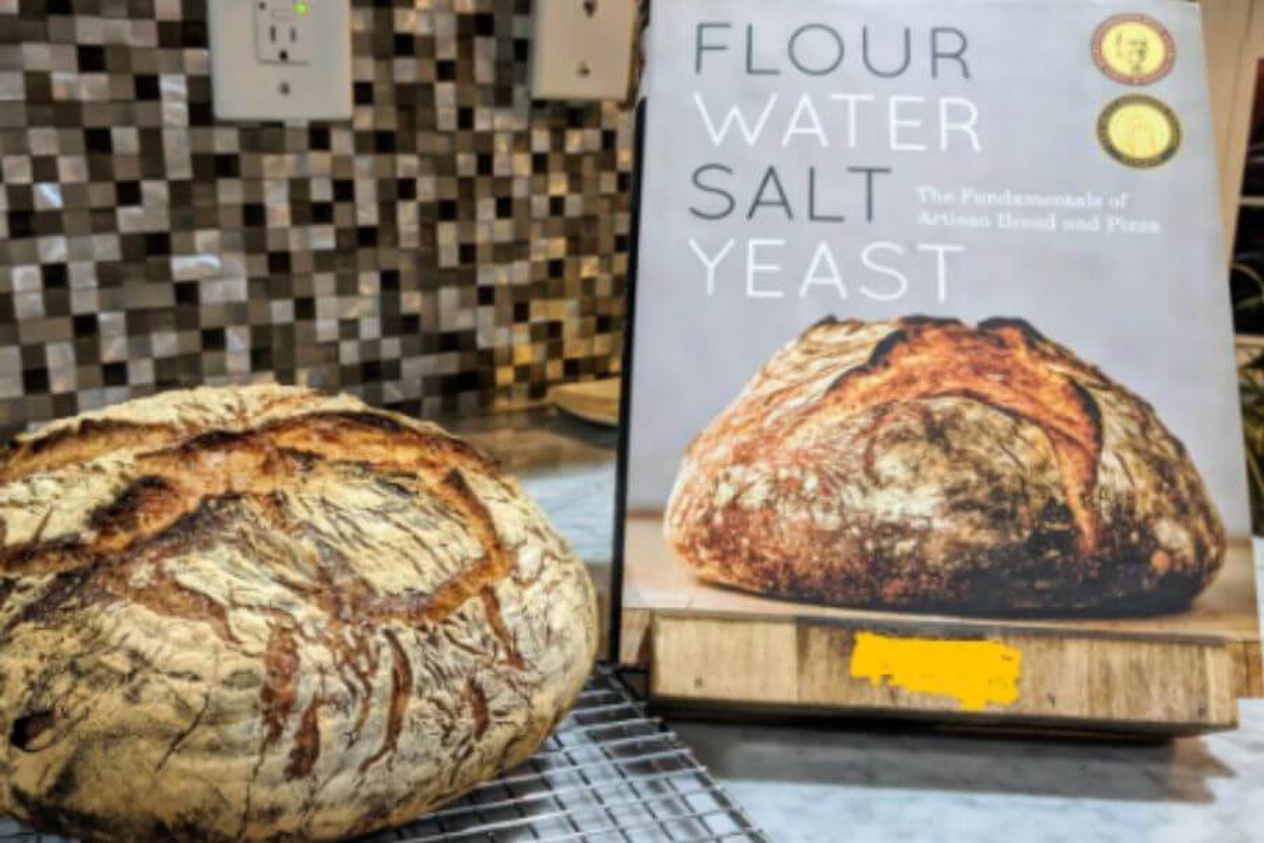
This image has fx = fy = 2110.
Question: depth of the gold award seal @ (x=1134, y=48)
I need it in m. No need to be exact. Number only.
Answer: 0.73

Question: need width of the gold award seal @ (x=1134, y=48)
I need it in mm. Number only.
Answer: 29

